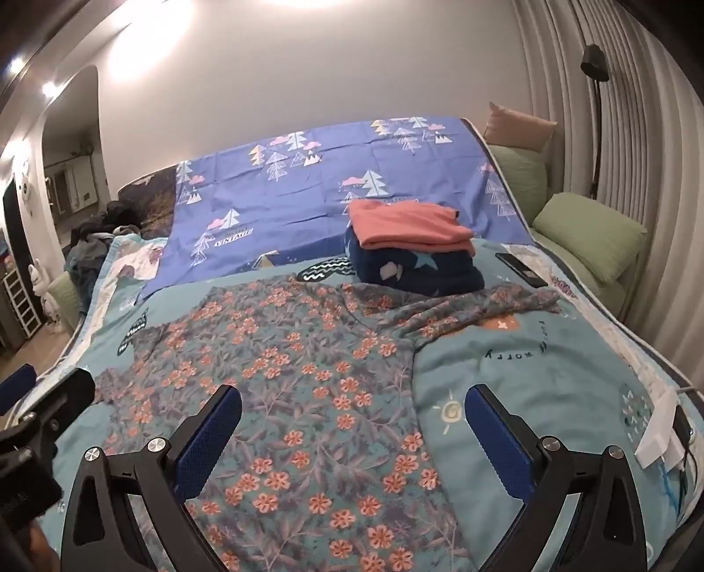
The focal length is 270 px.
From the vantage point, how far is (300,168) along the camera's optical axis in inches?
40.65

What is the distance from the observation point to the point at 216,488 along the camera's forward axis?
18.6cm

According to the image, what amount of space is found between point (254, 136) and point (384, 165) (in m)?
0.708

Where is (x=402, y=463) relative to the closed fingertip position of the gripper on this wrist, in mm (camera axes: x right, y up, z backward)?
(40, -95, -74)

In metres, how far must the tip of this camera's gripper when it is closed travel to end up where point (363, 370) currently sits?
0.176

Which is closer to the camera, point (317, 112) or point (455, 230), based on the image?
point (455, 230)

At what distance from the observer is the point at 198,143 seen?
108.9 centimetres

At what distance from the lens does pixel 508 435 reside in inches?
2.73

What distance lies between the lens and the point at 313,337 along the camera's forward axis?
36.7 centimetres

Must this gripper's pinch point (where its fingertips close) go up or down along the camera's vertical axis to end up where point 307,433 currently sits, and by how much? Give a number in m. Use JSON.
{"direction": "down", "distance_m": 0.082}

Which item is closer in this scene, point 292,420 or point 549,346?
point 292,420

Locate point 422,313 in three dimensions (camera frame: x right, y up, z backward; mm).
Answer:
(91, -6, -358)

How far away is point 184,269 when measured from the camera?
83.8 cm

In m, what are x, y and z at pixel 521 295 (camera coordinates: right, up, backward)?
(0.292, 0.023, -0.411)

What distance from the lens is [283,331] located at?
0.383m

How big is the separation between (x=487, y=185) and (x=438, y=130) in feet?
1.225

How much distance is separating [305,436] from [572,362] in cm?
34.9

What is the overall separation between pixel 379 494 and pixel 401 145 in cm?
122.1

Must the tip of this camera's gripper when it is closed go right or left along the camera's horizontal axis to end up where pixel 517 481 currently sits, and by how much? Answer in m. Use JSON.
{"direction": "right", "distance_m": 0.048}

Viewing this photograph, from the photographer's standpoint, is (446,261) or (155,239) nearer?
(446,261)

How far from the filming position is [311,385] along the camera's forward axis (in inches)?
11.43

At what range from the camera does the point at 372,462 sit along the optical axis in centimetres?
20.7

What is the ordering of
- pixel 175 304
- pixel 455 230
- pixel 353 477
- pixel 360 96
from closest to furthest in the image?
pixel 353 477 → pixel 455 230 → pixel 175 304 → pixel 360 96

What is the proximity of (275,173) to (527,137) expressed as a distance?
1238 millimetres

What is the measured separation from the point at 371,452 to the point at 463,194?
0.995 metres

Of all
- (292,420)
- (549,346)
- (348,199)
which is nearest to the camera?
(292,420)

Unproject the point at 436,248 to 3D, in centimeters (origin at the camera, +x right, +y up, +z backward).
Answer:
(12.6, 9.3, -39.7)
